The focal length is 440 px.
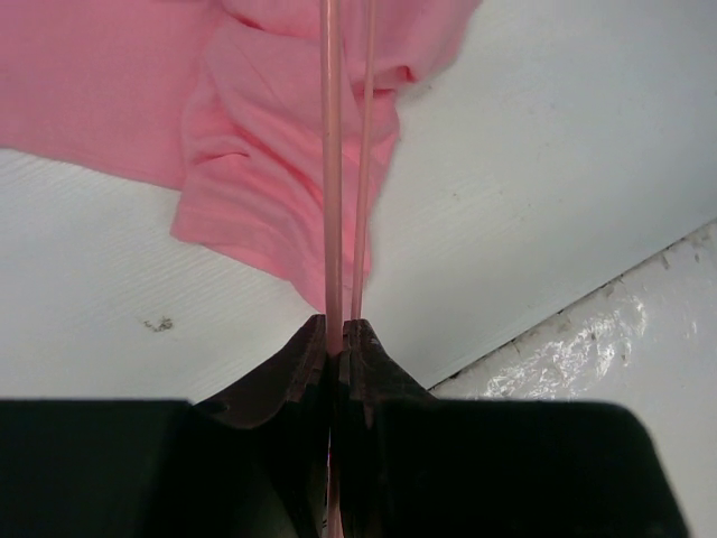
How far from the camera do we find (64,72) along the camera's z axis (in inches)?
9.80

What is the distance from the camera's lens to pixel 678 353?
36.9 cm

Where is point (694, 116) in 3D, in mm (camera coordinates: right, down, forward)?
(261, -123, 332)

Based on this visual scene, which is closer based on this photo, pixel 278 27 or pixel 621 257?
pixel 278 27

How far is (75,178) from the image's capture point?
260 millimetres

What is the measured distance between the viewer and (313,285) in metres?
0.269

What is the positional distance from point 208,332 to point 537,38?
300 millimetres

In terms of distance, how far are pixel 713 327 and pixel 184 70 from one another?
1.500 ft

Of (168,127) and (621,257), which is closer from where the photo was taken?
(168,127)

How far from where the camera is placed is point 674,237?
34.9 centimetres

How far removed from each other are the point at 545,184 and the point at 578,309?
0.341ft

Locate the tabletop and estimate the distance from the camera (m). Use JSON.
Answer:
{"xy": [560, 167], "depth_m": 0.319}

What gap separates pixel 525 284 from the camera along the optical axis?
0.330m

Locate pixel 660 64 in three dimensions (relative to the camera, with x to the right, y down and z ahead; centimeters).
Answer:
(22.6, -15.6, 32.0)

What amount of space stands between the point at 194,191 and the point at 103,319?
0.104 m

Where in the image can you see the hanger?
(332, 167)

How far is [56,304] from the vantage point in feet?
0.886

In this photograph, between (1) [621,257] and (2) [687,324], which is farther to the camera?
(2) [687,324]

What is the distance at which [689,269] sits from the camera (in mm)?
356
